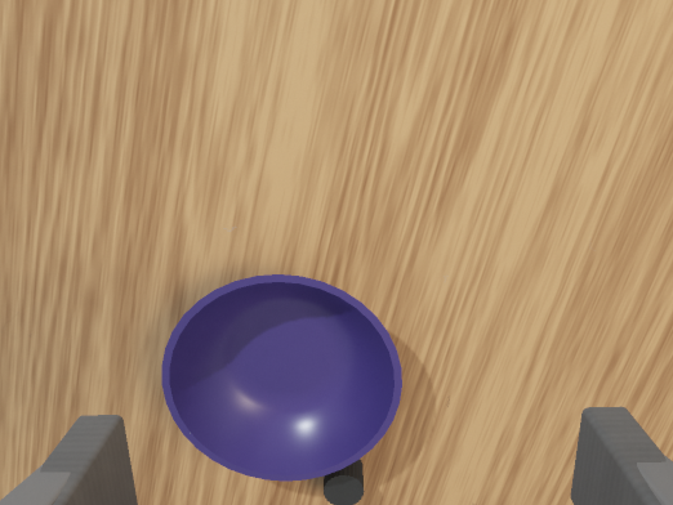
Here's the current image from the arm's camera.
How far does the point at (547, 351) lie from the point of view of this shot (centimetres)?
Roughly 23.2 cm from the viewpoint.
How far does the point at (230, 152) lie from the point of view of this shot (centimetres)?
Roughly 20.4 cm from the viewpoint.
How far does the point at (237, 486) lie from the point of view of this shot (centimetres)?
Roughly 26.0 cm from the viewpoint.
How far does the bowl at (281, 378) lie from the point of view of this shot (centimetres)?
Roughly 23.4 cm from the viewpoint.
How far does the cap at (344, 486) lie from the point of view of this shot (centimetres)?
Roughly 24.0 cm from the viewpoint.
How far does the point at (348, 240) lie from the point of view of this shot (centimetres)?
Roughly 21.6 cm from the viewpoint.
